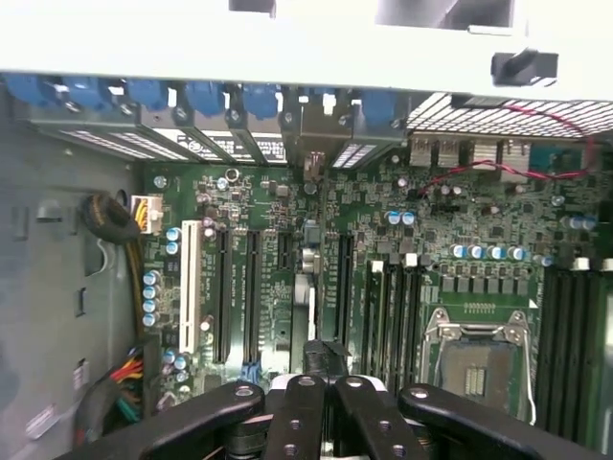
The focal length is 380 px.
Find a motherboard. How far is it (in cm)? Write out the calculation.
Position in the image: (409, 268)
Opposite edges: (145, 275), (544, 287)
Span in pixels = sqrt((544 - 145)^2 + (287 - 275)^2) = 399 px
Real span: about 27.3 cm
Distance = focal length * real span / span in pixels = 380 * 27.3 / 399 = 26.0 cm
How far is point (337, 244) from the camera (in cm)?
25.5
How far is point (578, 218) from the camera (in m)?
0.255
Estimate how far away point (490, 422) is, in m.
0.087
